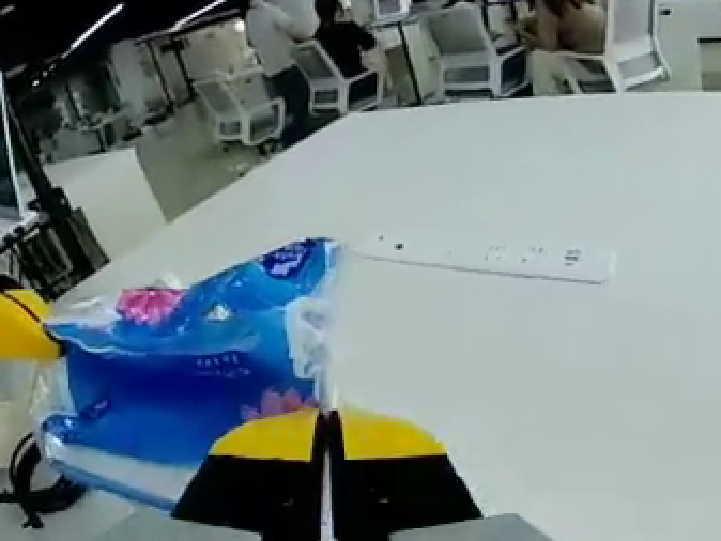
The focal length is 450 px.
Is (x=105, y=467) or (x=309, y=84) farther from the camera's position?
(x=309, y=84)

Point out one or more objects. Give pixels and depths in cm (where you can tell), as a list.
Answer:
- white power strip (486, 259): 45.3 cm
- black cord (37, 488)

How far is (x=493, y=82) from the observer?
2327mm

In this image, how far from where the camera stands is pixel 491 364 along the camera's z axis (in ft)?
1.101

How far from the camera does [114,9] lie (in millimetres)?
4311

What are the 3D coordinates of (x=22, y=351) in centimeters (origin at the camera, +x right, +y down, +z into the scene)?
(-14.6, 4.2, 15.6)

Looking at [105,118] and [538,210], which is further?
[105,118]

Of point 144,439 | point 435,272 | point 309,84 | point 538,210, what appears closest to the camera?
point 144,439

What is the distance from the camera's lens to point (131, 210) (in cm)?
200.0

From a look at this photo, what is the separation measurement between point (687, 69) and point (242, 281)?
2975 mm

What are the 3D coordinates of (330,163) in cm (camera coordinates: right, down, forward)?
(-5.7, -20.7, 85.6)

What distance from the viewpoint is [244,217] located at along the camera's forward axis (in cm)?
73.8

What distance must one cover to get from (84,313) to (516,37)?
281.2 centimetres

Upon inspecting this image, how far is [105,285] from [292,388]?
651mm

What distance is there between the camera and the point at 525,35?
90.22 inches

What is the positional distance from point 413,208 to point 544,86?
214.3 centimetres

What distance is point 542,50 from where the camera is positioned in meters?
2.127

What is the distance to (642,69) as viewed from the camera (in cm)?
182.7
